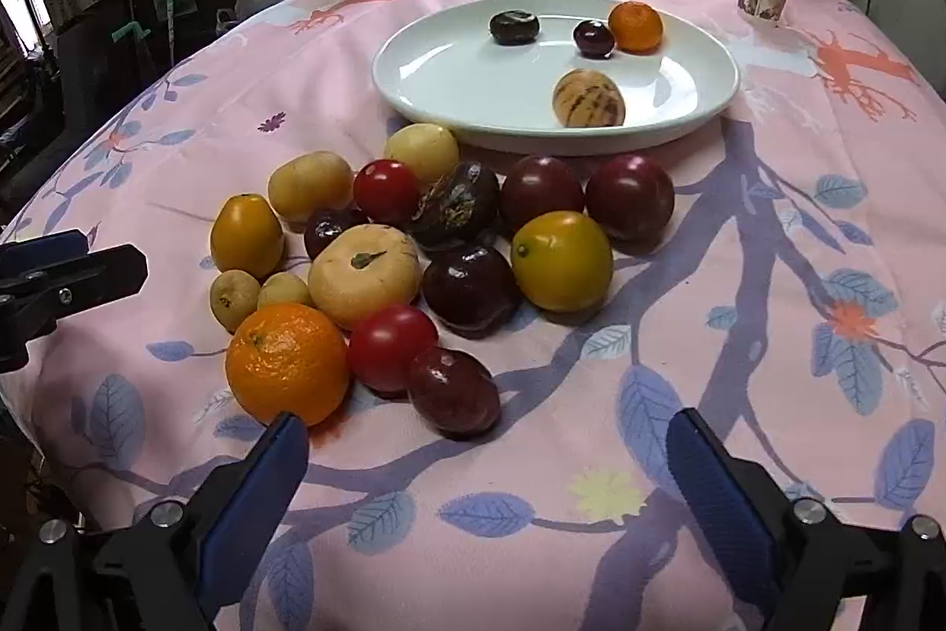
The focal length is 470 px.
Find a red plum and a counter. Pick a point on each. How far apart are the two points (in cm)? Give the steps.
Red plum: at (455, 389), depth: about 14.1 cm
Counter: at (838, 216), depth: about 20.8 cm
Difference in the image plane: about 21.9 cm
Depth difference = 20.8 - 14.1 = 6.7 cm
Total distance = sqrt(difference in the image plane^2 + depth difference^2) = sqrt(21.9^2 + 6.7^2) = 22.9 cm
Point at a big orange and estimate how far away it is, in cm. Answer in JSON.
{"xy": [286, 360], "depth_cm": 14.3}
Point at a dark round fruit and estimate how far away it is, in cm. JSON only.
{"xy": [514, 27], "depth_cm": 34.4}
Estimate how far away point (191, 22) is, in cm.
127.5
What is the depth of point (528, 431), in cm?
15.3
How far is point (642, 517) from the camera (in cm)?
12.2
